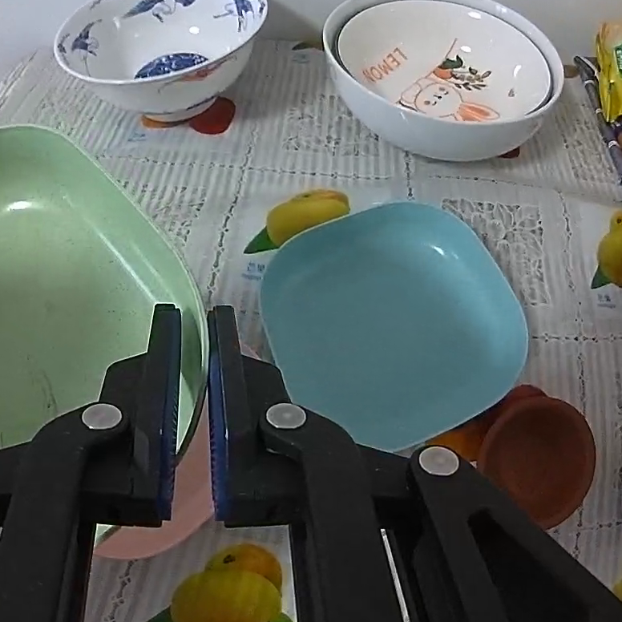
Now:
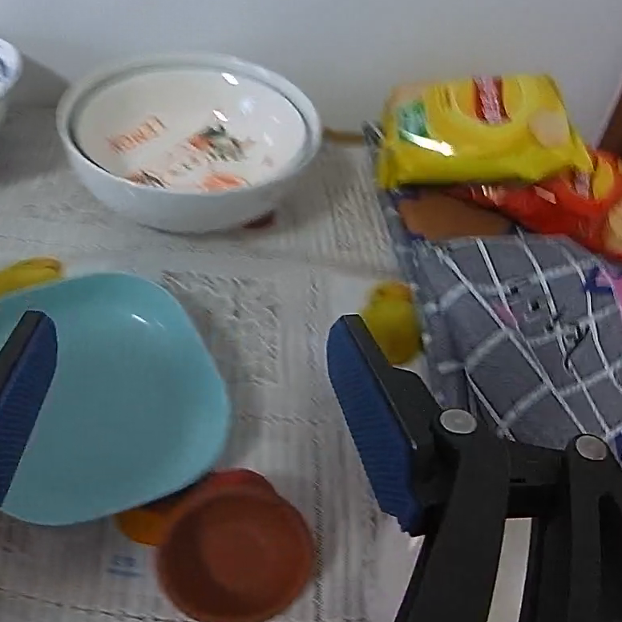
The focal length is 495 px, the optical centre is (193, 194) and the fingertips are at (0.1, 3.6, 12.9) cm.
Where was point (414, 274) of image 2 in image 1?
out of view
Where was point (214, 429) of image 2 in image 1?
[517, 350]
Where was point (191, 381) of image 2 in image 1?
[492, 306]
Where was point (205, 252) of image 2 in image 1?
[471, 179]
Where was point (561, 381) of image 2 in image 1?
out of view
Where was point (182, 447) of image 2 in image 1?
[491, 369]
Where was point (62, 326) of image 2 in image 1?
[361, 257]
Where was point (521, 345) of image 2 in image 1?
out of view
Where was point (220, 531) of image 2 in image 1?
[516, 446]
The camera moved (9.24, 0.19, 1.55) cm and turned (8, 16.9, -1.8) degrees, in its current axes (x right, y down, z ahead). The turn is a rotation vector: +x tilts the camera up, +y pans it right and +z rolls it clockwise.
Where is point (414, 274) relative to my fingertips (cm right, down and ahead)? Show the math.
Match in image 1: out of view, so can't triangulate
Estimated depth ≈ 32.0 cm
Right of the camera ≈ 15.6 cm
Down from the camera ≈ 5.6 cm
Offset = (right, down, depth) − fingertips = (15.6, 5.6, 32.0) − (0.1, 3.6, 12.9) = (15.5, 2.0, 19.1) cm
Between the fingers? no
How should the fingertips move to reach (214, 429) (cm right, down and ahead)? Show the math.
Match in image 1: (517, 350)
Lens distortion: too large to triangulate
Estimated depth ≈ 23.2 cm
Right of the camera ≈ 1.1 cm
Down from the camera ≈ 11.9 cm
Offset = (right, down, depth) − fingertips = (1.1, 11.9, 23.2) − (0.1, 3.6, 12.9) = (1.0, 8.3, 10.3) cm
Between the fingers? no
